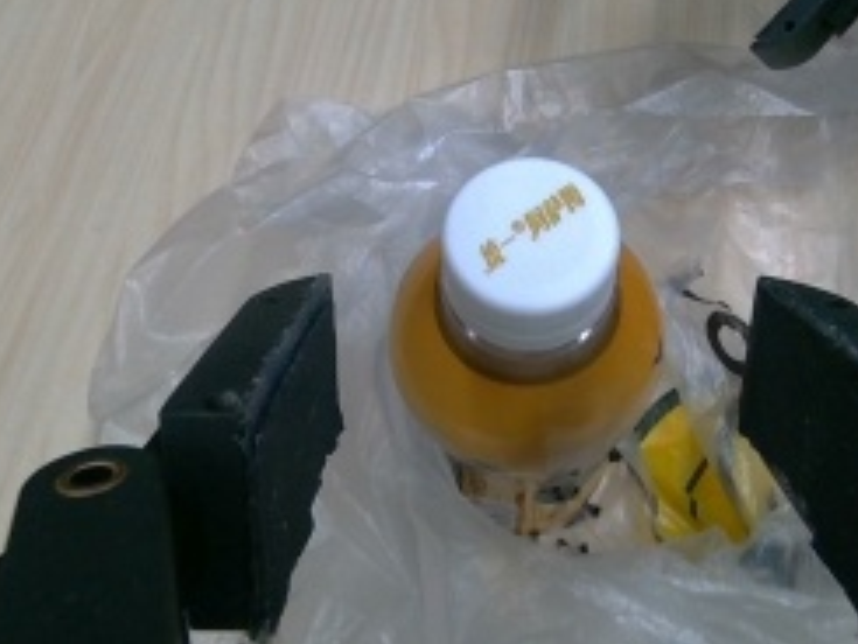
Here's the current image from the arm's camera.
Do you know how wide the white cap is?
29mm
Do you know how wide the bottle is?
55mm
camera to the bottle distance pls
126mm
